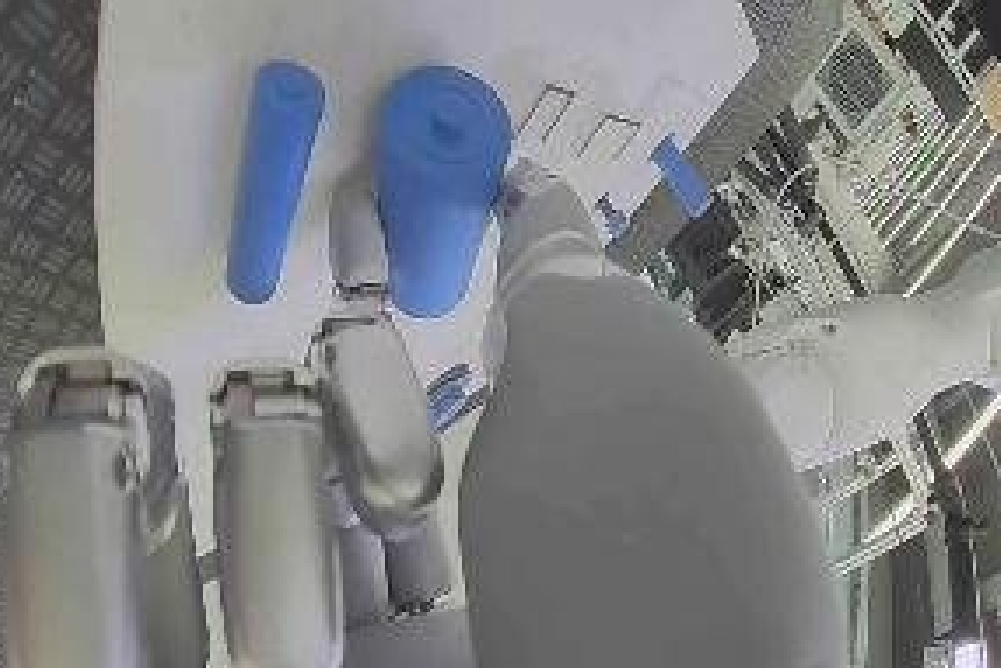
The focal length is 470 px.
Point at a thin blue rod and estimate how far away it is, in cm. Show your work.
Pixel: (274, 176)
Edges: (254, 300), (293, 66)
Apparent span = sqrt((293 - 254)^2 + (300 - 66)^2) = 237 px
Actual span ≈ 4.7 cm
Depth = focal length * actual span / apparent span = 470 * 4.7 / 237 = 9.3 cm
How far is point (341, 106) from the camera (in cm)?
10.5
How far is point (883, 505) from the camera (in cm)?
188.3
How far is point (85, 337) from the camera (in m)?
0.102
